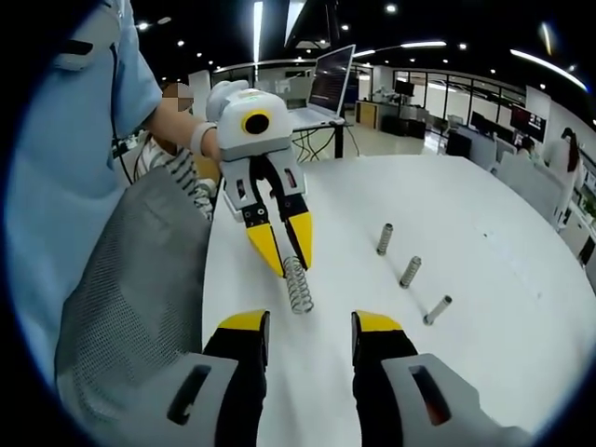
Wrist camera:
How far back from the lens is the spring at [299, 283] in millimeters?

About 151 mm.

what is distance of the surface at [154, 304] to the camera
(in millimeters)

About 187 mm.

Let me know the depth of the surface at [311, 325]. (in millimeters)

About 223 mm.

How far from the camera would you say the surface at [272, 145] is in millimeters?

About 188 mm.

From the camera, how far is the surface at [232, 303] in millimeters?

About 248 mm.

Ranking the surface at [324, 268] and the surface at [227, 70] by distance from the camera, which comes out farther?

The surface at [227, 70].

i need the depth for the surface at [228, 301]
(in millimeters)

About 250 mm.

